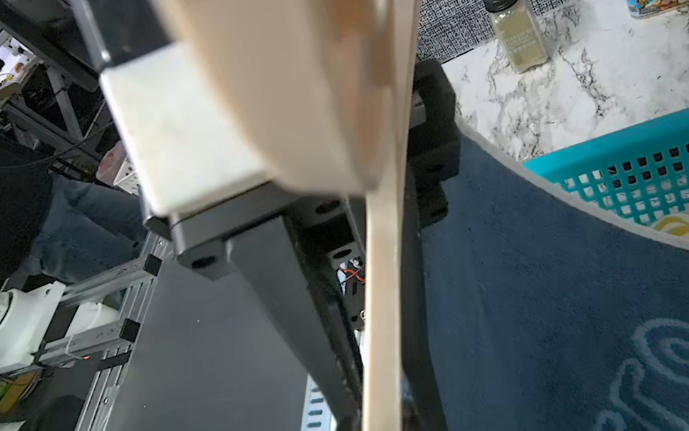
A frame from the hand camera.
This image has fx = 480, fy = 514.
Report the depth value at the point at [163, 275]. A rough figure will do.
866 mm
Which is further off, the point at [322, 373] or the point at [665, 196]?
the point at [665, 196]
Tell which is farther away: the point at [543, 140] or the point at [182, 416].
the point at [182, 416]
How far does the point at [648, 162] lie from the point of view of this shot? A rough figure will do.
339 mm
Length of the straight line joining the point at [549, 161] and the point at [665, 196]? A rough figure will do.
92 mm
